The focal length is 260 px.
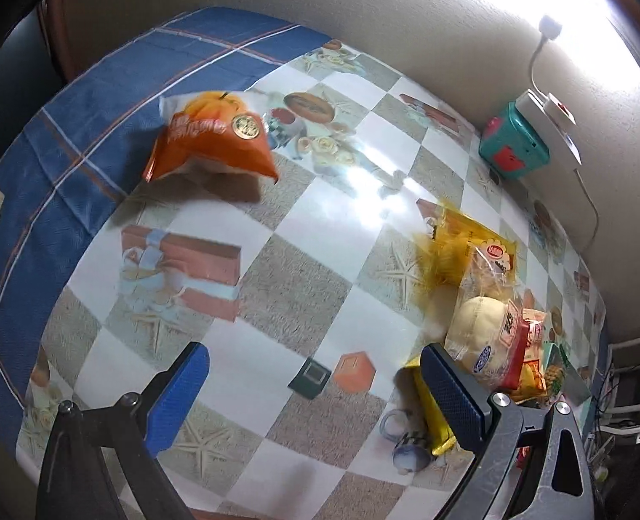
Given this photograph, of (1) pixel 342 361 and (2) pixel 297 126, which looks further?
(2) pixel 297 126

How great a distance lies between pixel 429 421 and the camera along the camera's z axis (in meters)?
0.158

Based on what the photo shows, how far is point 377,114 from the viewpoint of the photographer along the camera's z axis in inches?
9.85

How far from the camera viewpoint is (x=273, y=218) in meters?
0.181

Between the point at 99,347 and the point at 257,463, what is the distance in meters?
0.134

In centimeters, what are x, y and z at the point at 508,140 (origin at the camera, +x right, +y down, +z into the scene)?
(24.2, -15.7, 24.1)

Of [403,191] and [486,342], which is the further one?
[403,191]

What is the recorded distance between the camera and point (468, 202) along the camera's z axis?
9.78 inches

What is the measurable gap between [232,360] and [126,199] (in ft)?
0.476

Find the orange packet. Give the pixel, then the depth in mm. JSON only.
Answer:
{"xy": [213, 142], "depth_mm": 143}

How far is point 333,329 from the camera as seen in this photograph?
170 mm

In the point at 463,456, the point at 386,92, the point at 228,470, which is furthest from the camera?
the point at 386,92

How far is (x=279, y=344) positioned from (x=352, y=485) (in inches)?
4.96

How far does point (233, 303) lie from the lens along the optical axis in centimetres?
15.7

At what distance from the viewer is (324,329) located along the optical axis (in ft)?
0.552

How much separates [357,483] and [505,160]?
401 millimetres

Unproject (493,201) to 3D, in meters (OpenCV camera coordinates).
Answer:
(0.219, -0.077, 0.268)

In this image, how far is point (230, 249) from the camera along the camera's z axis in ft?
0.547
